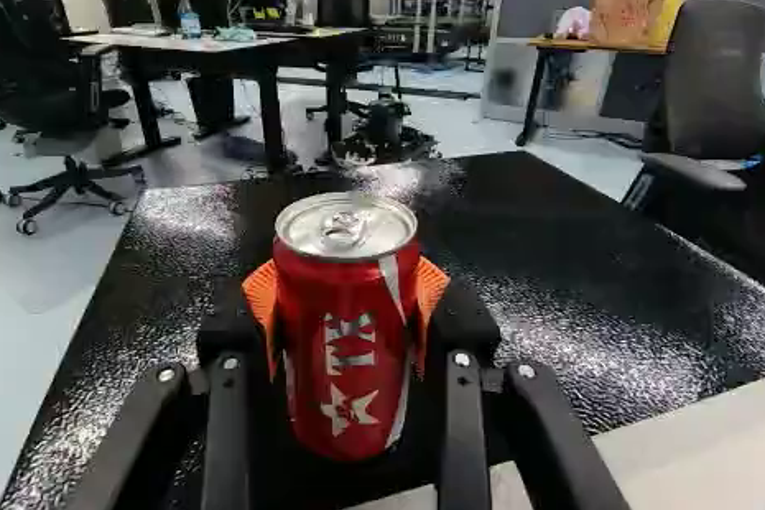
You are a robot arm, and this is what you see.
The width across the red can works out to 47 millimeters.
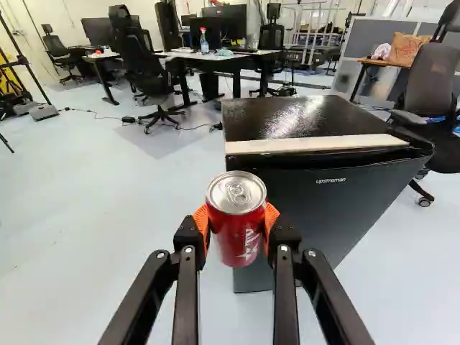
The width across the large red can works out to 49 millimeters.
